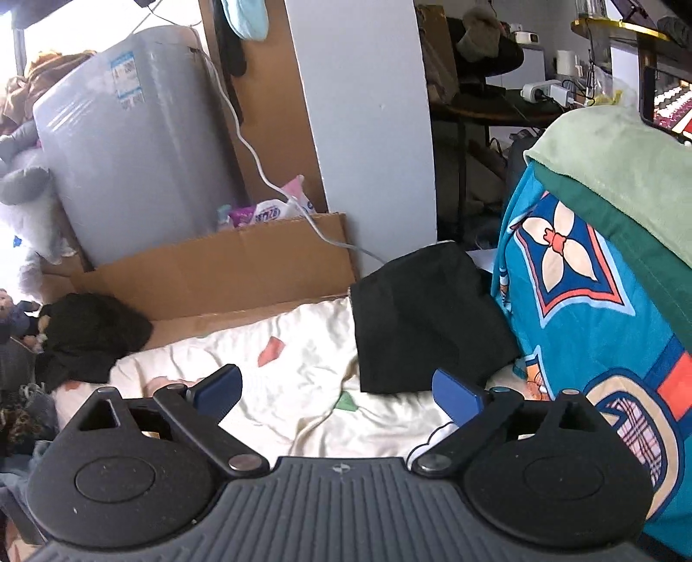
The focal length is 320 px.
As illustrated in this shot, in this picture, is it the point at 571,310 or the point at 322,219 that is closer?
the point at 571,310

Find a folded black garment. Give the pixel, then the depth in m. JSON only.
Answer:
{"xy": [428, 319], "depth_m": 0.600}

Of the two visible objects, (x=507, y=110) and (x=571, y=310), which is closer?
(x=571, y=310)

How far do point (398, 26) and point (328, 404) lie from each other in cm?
72.0

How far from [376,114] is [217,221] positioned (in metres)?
0.51

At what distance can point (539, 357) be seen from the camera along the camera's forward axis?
1.394ft

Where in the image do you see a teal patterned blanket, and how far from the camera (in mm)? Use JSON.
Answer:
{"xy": [574, 311], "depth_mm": 313}

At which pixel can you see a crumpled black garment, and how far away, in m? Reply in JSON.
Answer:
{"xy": [91, 332], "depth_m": 0.728}

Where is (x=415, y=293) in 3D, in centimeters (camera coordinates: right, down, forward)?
(14.5, 0.0, 63.0)

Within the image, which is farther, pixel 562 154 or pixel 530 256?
pixel 530 256

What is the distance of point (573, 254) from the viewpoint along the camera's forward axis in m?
0.30

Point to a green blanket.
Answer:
(627, 173)

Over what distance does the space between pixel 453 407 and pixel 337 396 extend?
1.537 ft

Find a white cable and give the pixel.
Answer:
[259,168]

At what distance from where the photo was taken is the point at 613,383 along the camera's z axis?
0.25 m

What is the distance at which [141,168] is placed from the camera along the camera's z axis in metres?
0.65

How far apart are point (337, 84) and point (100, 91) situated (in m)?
0.59

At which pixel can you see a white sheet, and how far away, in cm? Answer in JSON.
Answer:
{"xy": [303, 346], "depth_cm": 67.3}

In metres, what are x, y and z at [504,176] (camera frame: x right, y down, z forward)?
(0.545, -0.393, 0.934)

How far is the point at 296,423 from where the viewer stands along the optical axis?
0.52 m

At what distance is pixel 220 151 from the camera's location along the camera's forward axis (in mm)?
872

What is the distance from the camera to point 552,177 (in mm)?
301

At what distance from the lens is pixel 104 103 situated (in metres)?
0.52
